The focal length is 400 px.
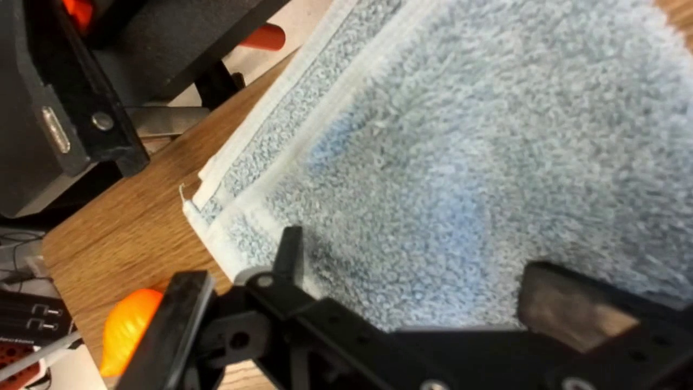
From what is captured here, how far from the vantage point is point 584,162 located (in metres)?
0.123

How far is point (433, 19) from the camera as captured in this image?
131mm

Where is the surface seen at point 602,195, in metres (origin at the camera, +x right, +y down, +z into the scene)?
(0.079, 0.000, 0.123)

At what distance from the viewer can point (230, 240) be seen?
0.625 ft

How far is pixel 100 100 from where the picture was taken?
17.5 centimetres

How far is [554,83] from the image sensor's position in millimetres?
124

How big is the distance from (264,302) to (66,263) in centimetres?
23.2

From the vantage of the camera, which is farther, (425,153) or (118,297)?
(118,297)

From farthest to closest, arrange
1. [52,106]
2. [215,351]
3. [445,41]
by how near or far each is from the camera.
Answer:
[52,106] > [445,41] > [215,351]

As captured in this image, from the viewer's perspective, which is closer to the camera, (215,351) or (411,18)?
(215,351)

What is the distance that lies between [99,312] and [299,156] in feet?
0.642

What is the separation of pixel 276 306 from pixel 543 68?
0.107 meters

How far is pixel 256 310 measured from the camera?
10.7cm

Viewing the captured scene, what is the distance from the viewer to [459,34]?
0.129 metres

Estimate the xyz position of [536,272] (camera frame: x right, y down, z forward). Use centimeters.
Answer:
(6.1, 2.5, 12.9)

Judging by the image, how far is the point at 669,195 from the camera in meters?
0.116

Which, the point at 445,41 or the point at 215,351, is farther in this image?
the point at 445,41

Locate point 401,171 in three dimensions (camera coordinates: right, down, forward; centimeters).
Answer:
(2.0, -0.9, 14.6)

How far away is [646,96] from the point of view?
0.115 m

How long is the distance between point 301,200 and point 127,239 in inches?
5.22

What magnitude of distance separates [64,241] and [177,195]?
113mm

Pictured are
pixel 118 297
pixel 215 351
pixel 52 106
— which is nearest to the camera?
pixel 215 351

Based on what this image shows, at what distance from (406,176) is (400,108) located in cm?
2.5
